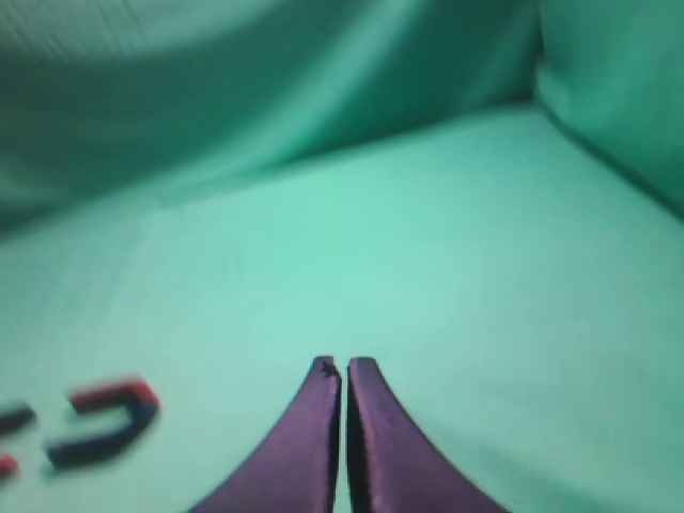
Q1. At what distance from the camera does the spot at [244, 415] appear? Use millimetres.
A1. It's 349 mm away.

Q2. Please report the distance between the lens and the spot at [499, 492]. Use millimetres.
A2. It's about 271 mm away.

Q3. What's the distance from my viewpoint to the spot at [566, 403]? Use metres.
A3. Estimated at 0.301 m.

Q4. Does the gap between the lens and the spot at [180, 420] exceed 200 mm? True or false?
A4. True

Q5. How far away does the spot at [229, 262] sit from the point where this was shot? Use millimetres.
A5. Around 487 mm.

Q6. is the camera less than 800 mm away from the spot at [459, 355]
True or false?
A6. True

